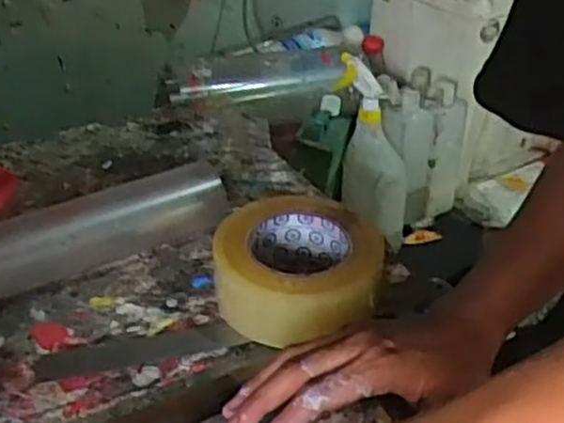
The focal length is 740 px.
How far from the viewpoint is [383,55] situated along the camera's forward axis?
106.1cm

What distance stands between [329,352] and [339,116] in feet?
1.76

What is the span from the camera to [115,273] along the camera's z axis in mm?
596

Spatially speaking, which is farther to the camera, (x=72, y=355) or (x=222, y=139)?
(x=222, y=139)

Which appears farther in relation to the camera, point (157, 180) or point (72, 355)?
point (157, 180)

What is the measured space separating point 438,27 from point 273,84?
0.750 ft

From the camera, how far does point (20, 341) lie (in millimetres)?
534

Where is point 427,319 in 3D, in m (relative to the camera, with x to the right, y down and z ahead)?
(0.092, 0.068, 0.474)

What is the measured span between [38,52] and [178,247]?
449 mm

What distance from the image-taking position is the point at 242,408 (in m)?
0.44

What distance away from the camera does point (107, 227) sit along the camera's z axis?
580mm

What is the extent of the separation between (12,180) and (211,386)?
0.921ft

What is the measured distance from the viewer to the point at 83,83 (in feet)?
3.26

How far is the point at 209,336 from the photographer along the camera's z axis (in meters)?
0.55

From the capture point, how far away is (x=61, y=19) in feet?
3.04

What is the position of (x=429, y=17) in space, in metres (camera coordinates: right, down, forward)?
(0.192, -0.254, 0.979)

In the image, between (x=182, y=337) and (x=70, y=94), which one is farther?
(x=70, y=94)

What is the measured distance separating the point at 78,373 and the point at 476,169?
81.5cm

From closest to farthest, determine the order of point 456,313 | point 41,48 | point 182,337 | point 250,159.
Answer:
1. point 456,313
2. point 182,337
3. point 250,159
4. point 41,48

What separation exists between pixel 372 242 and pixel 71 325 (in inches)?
9.22

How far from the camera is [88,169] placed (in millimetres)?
712

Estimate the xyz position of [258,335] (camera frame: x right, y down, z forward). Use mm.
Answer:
(-17, 89, 536)

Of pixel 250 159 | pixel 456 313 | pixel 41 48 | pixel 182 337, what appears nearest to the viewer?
pixel 456 313
